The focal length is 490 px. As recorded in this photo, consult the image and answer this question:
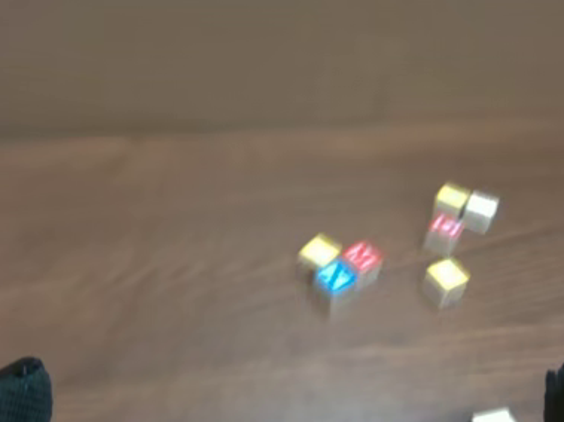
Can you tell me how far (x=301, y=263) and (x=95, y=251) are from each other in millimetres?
208

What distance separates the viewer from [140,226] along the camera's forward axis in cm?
52.5

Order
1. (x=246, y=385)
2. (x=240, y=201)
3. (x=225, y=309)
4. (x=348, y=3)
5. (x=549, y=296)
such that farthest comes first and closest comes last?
(x=348, y=3) → (x=240, y=201) → (x=549, y=296) → (x=225, y=309) → (x=246, y=385)

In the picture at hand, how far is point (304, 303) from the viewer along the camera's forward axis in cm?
45.7

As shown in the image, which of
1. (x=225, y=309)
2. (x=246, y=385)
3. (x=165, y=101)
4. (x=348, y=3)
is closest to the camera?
(x=246, y=385)

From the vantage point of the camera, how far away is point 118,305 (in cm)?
44.5

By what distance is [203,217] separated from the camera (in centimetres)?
54.0

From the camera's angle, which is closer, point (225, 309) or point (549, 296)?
point (225, 309)

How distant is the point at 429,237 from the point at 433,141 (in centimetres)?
22.2

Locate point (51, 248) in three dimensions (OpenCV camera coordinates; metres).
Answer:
(-0.233, 0.038, 0.494)

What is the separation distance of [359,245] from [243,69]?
303 millimetres

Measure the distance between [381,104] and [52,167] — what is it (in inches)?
17.81

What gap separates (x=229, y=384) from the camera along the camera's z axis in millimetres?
392

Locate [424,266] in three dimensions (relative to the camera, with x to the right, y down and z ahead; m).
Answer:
(0.150, 0.058, 0.501)

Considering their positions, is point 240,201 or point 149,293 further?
point 240,201

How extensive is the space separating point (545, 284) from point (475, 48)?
36.0 cm

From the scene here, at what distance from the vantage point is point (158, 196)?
563mm

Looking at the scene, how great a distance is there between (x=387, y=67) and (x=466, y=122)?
160mm

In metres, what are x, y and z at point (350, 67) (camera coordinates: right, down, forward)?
(0.095, -0.197, 0.664)

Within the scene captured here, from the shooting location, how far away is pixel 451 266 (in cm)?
46.2

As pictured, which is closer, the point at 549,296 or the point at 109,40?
the point at 549,296

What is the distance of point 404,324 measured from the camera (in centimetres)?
44.4

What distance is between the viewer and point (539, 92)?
745 millimetres
